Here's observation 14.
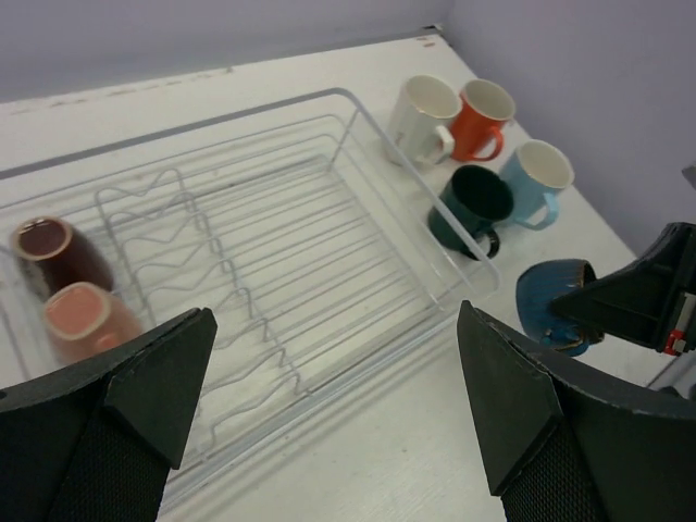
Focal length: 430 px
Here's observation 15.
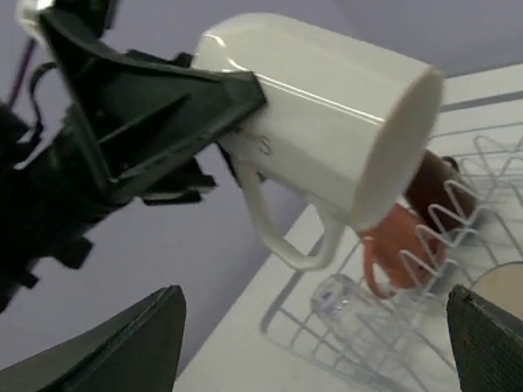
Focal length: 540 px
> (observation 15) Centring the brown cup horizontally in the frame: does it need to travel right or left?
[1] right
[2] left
2
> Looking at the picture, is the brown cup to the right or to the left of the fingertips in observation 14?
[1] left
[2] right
1
